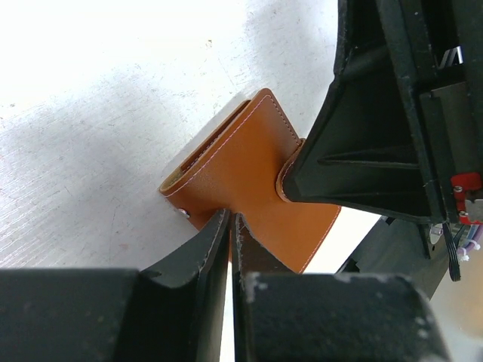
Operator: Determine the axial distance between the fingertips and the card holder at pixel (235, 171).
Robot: 0.9in
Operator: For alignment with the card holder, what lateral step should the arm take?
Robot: right: 0.1in
